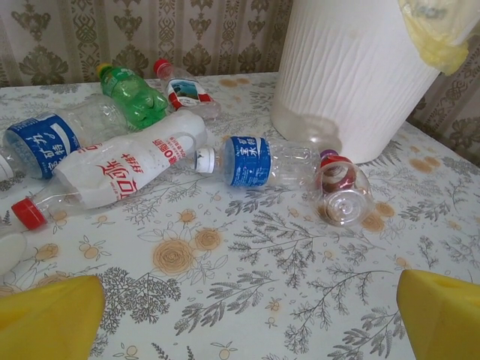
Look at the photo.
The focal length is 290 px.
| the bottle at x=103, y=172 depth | 313mm |
